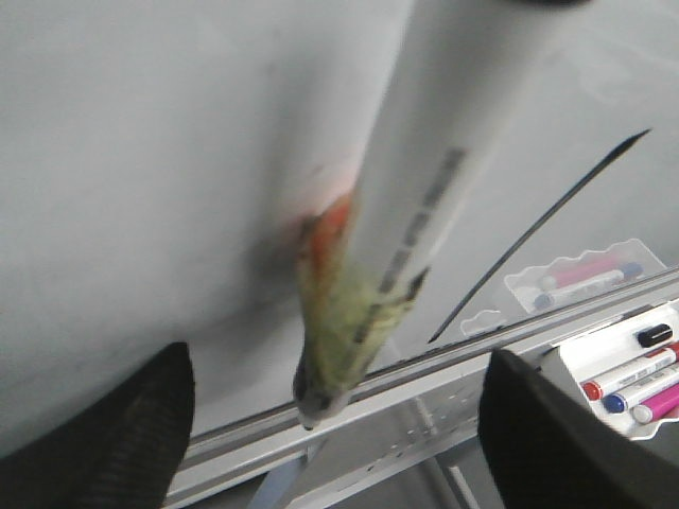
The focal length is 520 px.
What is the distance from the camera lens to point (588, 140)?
123 millimetres

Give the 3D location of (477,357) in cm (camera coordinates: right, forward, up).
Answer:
(7.9, 30.1, -7.1)

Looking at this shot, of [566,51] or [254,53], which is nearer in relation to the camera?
[254,53]

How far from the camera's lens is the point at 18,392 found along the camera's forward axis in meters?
0.108

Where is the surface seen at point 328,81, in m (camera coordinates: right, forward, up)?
(-0.002, 0.072, 0.021)

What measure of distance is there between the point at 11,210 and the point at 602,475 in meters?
0.085

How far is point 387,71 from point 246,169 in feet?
0.084

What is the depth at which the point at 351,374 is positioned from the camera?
4.08 inches

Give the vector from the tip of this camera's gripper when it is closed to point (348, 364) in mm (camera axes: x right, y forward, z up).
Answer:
(2, -17, 8)

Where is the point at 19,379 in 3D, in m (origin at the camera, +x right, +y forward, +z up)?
(-0.063, 0.104, -0.029)

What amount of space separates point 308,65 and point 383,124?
0.014m

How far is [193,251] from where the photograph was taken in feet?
0.304

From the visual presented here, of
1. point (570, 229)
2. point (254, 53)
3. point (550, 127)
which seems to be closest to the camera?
point (254, 53)

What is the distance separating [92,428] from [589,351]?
0.451 meters

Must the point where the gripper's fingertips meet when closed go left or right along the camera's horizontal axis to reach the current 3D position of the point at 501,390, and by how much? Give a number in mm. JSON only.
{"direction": "right", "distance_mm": 32}

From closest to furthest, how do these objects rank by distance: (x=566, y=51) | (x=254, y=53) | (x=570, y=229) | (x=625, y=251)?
1. (x=254, y=53)
2. (x=566, y=51)
3. (x=570, y=229)
4. (x=625, y=251)

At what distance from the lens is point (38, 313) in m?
0.089

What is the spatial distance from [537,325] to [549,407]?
0.197 m

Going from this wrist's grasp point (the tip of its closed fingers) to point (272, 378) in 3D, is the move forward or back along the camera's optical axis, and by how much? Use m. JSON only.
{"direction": "forward", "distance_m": 0.053}

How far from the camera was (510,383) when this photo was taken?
99 mm

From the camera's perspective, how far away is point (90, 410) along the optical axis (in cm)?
8.3

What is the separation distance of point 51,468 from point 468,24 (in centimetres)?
7.2

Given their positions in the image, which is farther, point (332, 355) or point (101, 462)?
point (332, 355)

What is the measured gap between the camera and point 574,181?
140mm

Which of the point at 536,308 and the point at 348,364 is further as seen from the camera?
the point at 536,308

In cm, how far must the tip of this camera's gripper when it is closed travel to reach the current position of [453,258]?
5.4

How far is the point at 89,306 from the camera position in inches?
3.67
